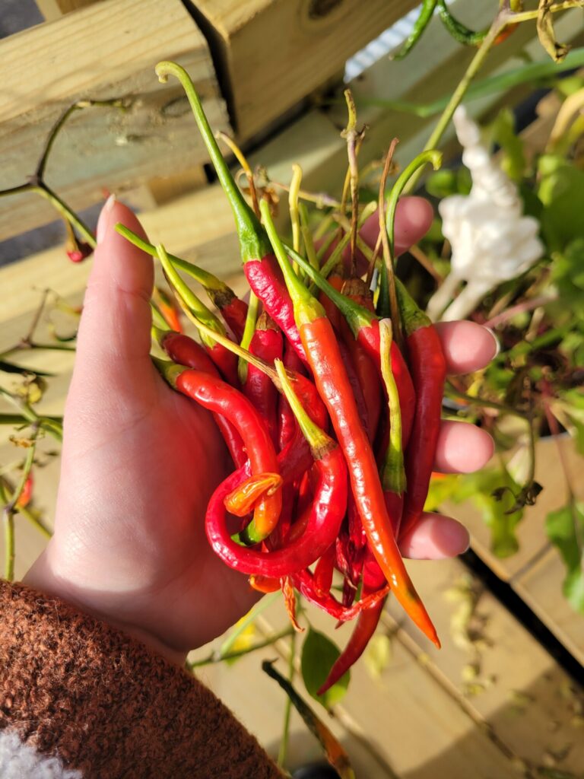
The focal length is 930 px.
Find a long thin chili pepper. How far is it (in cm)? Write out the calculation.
Pixel: (348, 434)
Edge pixels: (264, 203), (435, 643)
Apparent span = sqrt((435 - 264)**2 + (643 - 203)**2) = 472 px
Real span ~ 16.2 cm
Distance = focal length * real span / apparent span = 930 * 16.2 / 472 = 31.9 cm
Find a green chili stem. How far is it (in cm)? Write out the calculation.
Pixel: (224, 175)
Edge pixels: (171, 63), (261, 256)
Apparent span = sqrt((261 - 171)**2 + (256 - 63)**2) = 213 px
Real span ~ 7.2 cm
Distance = focal length * real span / apparent span = 930 * 7.2 / 213 = 31.4 cm
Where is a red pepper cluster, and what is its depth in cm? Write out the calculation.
Pixel: (309, 423)
Edge pixels: (179, 68), (360, 652)
Apparent span = sqrt((360 - 179)**2 + (652 - 68)**2) = 611 px
Real span ~ 21.9 cm
Distance = focal length * real span / apparent span = 930 * 21.9 / 611 = 33.3 cm
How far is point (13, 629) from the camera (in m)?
0.323
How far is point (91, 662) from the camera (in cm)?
32.5
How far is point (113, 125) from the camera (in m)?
0.367
